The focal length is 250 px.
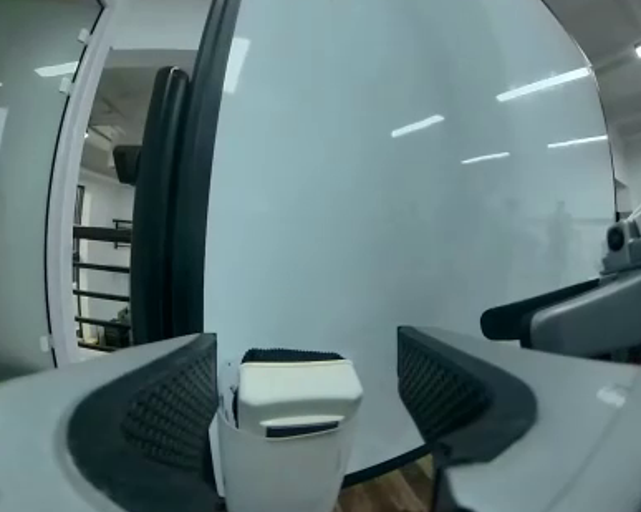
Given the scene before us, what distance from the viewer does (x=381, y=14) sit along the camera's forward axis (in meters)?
0.158

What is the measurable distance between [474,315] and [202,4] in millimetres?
2019

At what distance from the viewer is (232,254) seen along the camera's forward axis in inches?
5.55

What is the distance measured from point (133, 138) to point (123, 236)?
276.2 cm

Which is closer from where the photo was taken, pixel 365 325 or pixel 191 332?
pixel 191 332

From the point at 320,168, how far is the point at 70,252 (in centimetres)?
163.2

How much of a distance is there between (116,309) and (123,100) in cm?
267.5

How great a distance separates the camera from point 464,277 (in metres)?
0.222

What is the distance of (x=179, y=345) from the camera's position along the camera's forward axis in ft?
0.241

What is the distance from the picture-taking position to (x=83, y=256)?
2713 millimetres

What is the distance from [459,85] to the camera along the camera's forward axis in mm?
199

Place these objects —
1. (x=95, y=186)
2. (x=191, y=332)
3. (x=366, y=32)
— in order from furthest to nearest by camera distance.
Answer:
(x=95, y=186) > (x=366, y=32) > (x=191, y=332)

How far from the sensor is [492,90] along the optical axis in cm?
21.8

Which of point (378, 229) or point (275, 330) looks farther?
point (378, 229)

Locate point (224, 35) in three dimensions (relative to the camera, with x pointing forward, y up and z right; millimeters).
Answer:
(116, 140, -61)

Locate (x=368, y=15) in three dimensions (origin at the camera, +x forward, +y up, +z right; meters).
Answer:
(0.154, 0.203, 0.046)

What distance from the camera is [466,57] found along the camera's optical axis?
0.658 ft
